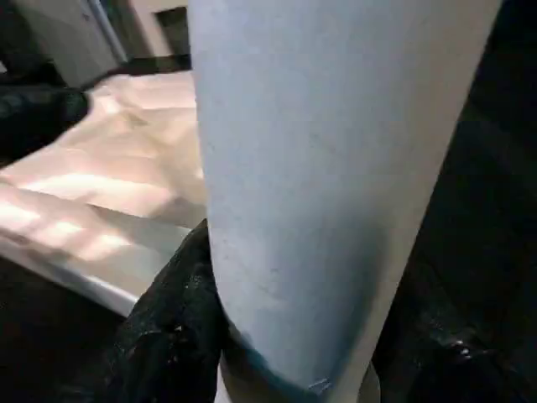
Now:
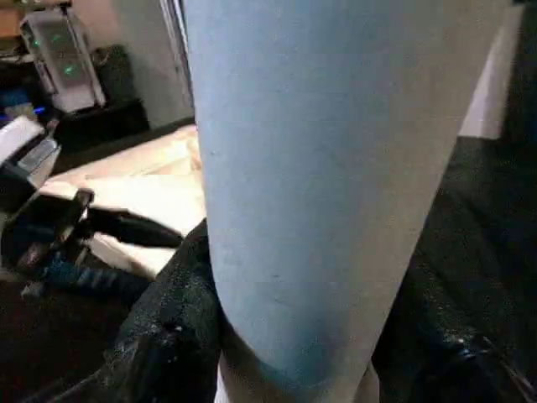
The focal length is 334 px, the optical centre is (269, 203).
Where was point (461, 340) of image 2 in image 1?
on the gripper
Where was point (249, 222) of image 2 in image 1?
moved
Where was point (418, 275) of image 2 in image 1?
on the gripper
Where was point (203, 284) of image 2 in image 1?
on the gripper
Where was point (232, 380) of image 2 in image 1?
on the gripper
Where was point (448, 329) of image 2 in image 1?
on the gripper
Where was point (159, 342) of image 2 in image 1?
on the gripper
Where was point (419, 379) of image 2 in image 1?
on the gripper
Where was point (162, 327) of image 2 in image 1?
on the gripper
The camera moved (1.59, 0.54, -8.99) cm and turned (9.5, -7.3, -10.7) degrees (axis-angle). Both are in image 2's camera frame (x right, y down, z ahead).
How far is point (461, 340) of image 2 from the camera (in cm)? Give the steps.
In image 1: it moves with the camera, so can't triangulate
Estimated depth ≈ 6.1 cm
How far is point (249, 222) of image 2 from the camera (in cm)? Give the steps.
In image 1: it moved, so can't triangulate
Estimated depth ≈ 5.7 cm
